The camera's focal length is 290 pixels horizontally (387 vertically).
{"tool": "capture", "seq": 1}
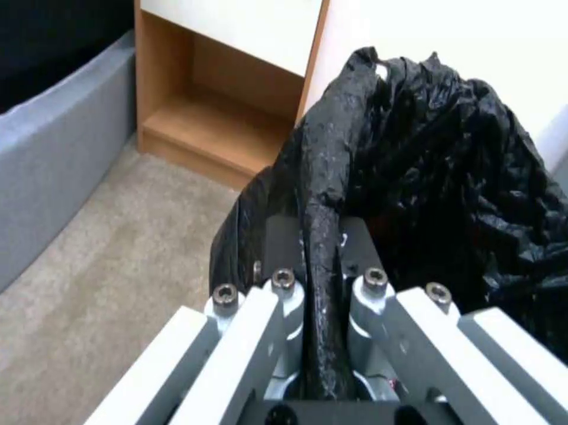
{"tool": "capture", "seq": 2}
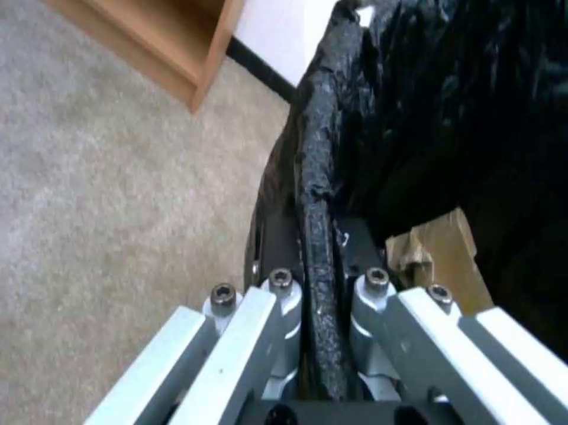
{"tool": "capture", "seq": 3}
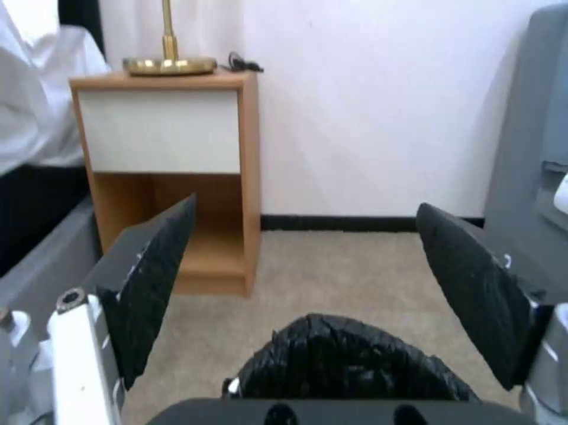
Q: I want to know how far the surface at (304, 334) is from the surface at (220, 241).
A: 60.8 centimeters
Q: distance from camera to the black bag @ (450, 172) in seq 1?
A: 20.8 centimeters
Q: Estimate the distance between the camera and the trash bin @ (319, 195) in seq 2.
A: 10.5 centimeters
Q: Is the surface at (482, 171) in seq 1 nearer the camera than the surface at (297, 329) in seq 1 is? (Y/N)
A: N
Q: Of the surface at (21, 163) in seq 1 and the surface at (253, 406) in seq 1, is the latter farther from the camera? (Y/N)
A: N
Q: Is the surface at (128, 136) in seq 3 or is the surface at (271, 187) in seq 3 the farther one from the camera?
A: the surface at (271, 187) in seq 3
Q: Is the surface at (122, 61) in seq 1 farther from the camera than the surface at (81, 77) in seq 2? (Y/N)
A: Y
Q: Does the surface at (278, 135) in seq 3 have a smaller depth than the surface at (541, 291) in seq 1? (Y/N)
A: N
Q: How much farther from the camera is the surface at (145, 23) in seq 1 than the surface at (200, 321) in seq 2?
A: 55.7 centimeters
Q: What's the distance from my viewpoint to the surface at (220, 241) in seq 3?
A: 88.9 centimeters
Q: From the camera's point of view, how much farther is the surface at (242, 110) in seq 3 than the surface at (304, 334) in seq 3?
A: 34.3 centimeters
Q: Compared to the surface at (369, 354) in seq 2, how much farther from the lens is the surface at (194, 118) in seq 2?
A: 58.0 centimeters
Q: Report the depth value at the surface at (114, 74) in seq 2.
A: 59.3 centimeters
